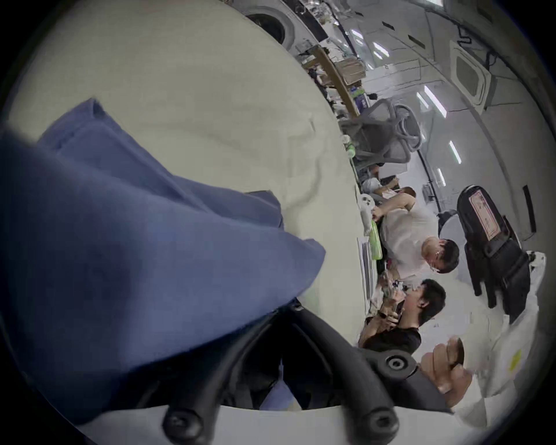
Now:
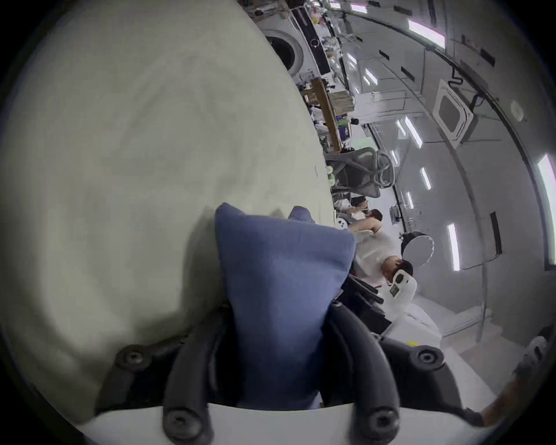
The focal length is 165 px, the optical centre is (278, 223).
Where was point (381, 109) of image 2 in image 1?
[397, 81]
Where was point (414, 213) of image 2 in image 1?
[447, 191]
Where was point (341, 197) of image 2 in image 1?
[368, 176]
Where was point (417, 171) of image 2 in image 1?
[445, 145]
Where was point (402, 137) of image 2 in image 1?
[425, 110]
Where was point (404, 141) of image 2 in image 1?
[427, 113]
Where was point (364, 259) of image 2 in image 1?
[399, 242]
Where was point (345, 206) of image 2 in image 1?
[374, 185]
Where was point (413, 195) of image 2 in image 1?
[444, 171]
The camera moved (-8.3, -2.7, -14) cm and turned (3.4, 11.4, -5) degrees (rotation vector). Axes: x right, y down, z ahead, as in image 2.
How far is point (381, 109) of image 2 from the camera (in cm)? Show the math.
In image 1: (397, 81)
Lens distortion: too large to triangulate
Depth by eye ≈ 459.4 cm
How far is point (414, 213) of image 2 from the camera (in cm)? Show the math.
In image 1: (447, 191)
Lens distortion: too large to triangulate
Depth by eye ≈ 511.5 cm
